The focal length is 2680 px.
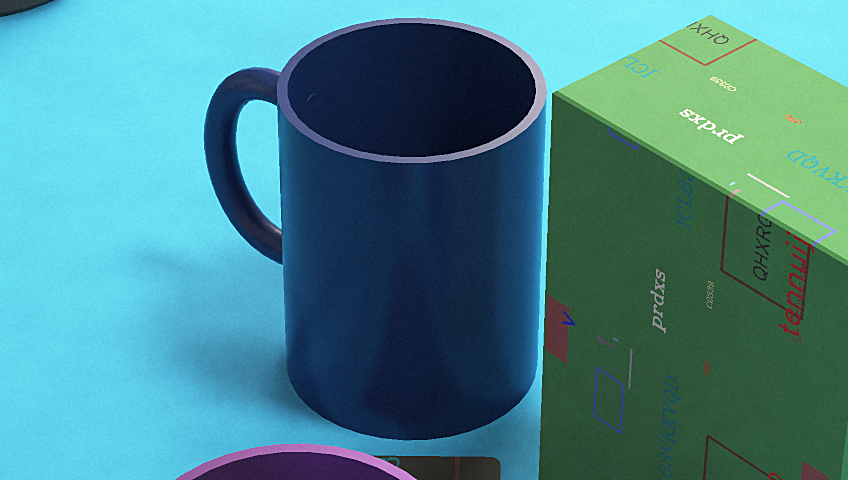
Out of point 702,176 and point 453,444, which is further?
point 453,444

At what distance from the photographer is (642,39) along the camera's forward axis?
97.1 cm

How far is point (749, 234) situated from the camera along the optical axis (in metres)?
0.635

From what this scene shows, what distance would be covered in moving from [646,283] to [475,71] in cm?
14.2

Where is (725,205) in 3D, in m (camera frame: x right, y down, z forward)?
(0.072, -0.008, 0.637)

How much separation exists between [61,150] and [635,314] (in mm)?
295

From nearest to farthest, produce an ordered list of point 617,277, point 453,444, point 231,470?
point 231,470 < point 617,277 < point 453,444

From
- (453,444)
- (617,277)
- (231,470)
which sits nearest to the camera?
(231,470)

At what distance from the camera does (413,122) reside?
0.811m

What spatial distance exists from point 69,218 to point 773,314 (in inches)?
12.34

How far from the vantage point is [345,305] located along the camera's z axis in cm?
76.6

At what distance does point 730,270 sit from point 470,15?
0.356 m

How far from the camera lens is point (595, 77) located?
2.218 ft

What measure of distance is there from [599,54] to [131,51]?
6.62 inches

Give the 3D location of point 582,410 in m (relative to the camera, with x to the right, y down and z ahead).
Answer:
(0.042, 0.046, 0.716)

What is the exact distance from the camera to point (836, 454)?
0.642 m

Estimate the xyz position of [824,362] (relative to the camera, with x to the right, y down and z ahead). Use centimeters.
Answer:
(9.4, 2.9, 63.2)

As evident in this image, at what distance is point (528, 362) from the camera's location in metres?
0.800

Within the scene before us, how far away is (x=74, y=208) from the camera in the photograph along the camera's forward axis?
0.885 metres

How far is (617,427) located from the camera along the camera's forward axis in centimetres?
70.7

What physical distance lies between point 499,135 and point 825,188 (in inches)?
7.10

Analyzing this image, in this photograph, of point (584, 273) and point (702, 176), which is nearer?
point (702, 176)

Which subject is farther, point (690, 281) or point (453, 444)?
point (453, 444)
